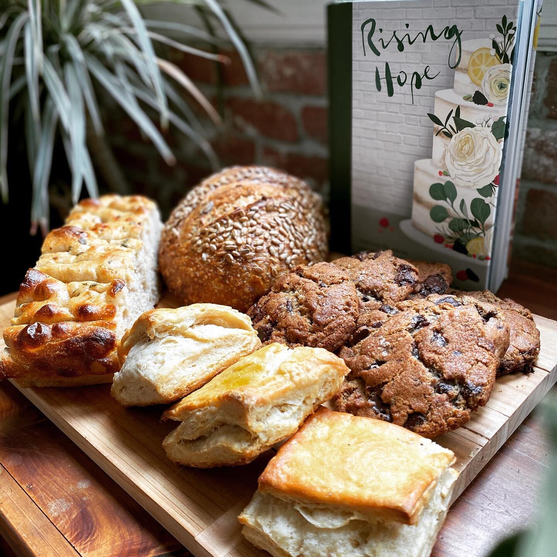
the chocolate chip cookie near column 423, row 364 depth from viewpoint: 485 mm
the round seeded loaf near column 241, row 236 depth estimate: 587 mm
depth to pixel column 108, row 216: 649 mm
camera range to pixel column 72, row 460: 508 mm
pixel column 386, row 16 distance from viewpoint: 551 mm
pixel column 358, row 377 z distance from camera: 499 mm
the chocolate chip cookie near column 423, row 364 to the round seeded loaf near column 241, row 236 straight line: 172 mm
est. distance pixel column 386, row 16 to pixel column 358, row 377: 244 mm
